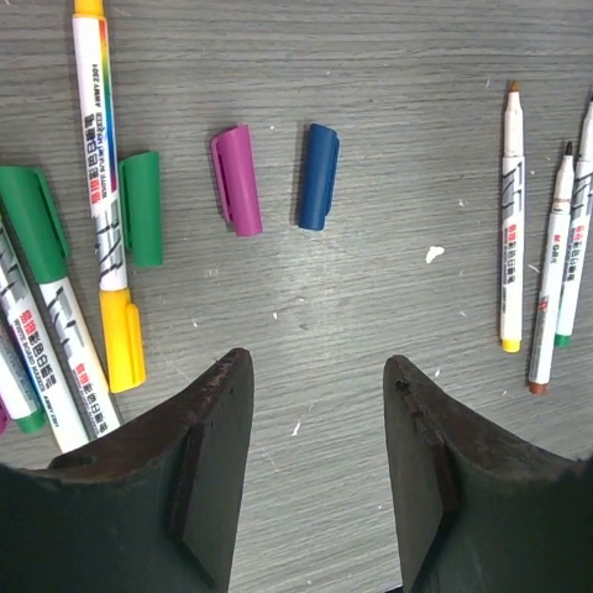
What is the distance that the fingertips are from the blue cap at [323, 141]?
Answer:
10.2 cm
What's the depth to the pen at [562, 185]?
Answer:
27.0 cm
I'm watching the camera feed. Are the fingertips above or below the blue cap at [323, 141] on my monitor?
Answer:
below
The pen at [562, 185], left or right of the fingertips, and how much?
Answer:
12.4 cm to the right
